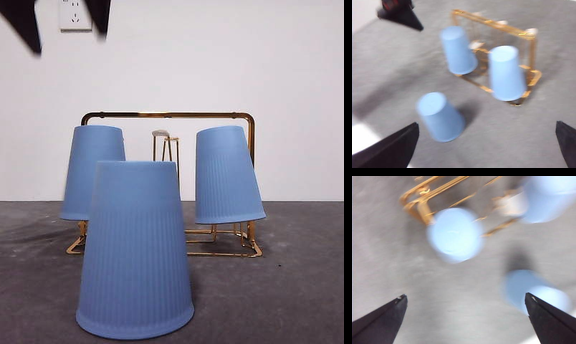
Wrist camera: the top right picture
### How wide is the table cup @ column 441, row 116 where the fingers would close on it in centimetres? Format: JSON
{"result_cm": 7.6}

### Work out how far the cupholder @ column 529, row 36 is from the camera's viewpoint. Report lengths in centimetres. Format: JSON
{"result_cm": 37.5}

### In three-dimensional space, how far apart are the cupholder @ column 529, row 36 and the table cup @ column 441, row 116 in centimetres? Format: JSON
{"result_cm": 24.2}

